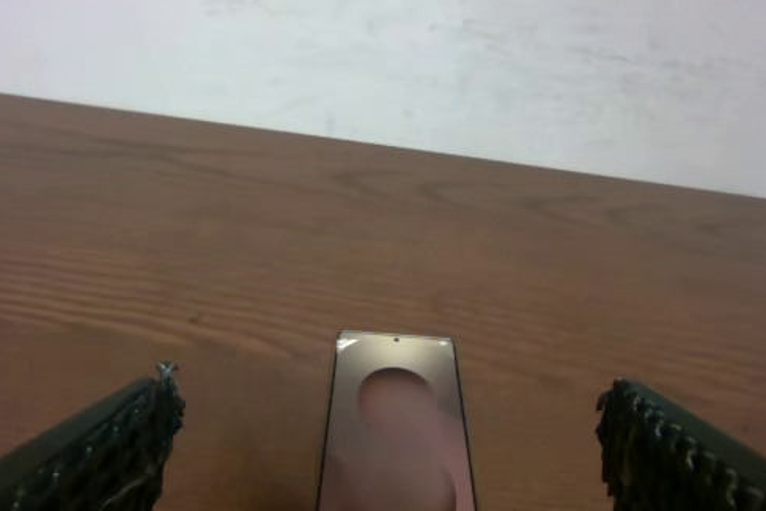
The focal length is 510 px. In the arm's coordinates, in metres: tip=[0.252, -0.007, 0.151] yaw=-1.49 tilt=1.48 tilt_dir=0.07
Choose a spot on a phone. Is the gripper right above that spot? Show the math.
Phone: at (395, 461)
Spot straight below the gripper: below the image
Error right in the image ≈ 0.026 m
Error up in the image ≈ 0.099 m
Image right, in the arm's axes = (cos(yaw), sin(yaw)) = (cos(-1.49), sin(-1.49)) = (0.081, -0.997)
Image up, in the arm's axes = (-sin(yaw), cos(yaw)) = (0.997, 0.081)
Move = error right × image right + error up × image up = 0.026 × (0.081, -0.997) + 0.099 × (0.997, 0.081) = (0.101, -0.018) m
New position = tip + move = (0.252, -0.007) + (0.101, -0.018) = (0.353, -0.025) m
Length of the move = √(0.101² + (-0.018)²) = 0.103 m
Lined up (within 0.02 m)? 0.103 ≥ 0.02, so no
